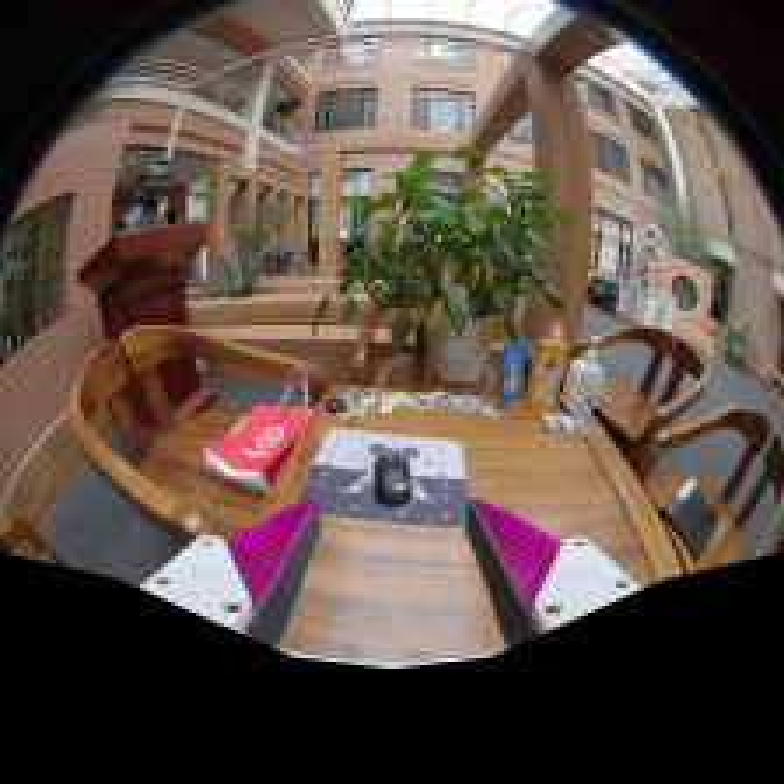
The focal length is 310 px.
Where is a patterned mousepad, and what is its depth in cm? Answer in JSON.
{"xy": [337, 477], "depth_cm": 47.4}
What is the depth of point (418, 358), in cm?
139.6
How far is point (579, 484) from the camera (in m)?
0.46
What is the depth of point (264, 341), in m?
1.77
